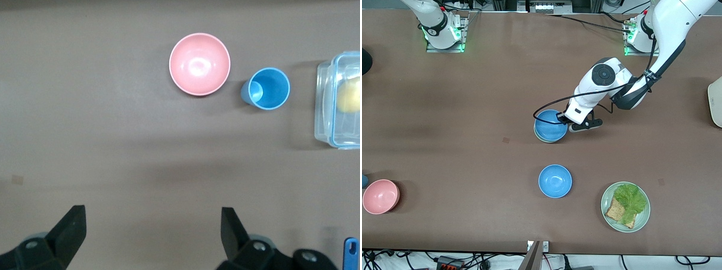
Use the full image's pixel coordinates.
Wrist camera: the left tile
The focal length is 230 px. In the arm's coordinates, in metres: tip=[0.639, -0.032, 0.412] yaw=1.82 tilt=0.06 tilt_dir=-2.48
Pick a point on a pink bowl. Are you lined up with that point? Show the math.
Pink bowl: at (199, 64)
Where the gripper would land: (169, 142)
Error right in the picture ≈ 0.076 m
Error up in the picture ≈ 0.188 m
Picture right, in the arm's axes = (cos(yaw), sin(yaw)) = (cos(1.82), sin(1.82)) = (-0.247, 0.969)
Picture up, in the arm's axes = (-sin(yaw), cos(yaw)) = (-0.969, -0.247)
Move = error right · picture right + error up · picture up = 0.076 · (-0.247, 0.969) + 0.188 · (-0.969, -0.247) = (-0.201, 0.027) m
New position = tip + move = (0.639, -0.032) + (-0.201, 0.027) = (0.438, -0.005) m
Length of the move = √((-0.201)² + 0.027²) = 0.203 m
Lined up (within 0.02 m)? 0.203 ≥ 0.02, so no
